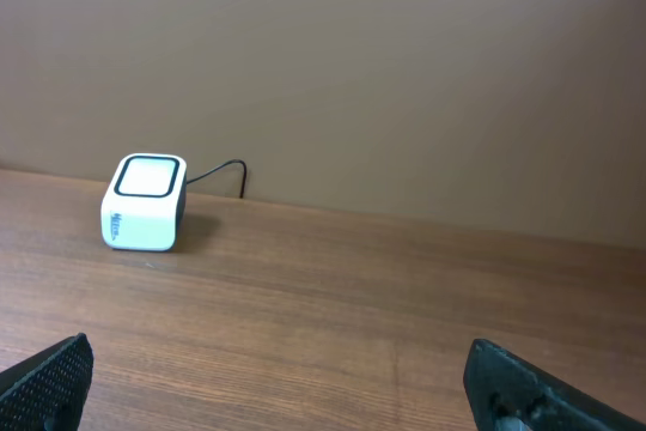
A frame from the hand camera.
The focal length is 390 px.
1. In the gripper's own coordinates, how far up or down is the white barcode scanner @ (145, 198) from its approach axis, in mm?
down: 106
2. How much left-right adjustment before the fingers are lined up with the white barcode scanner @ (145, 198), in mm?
left: 165
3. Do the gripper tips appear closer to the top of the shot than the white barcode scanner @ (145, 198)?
Nope
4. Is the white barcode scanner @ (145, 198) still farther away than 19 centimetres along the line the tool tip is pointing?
Yep
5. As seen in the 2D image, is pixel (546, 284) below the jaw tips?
Nope
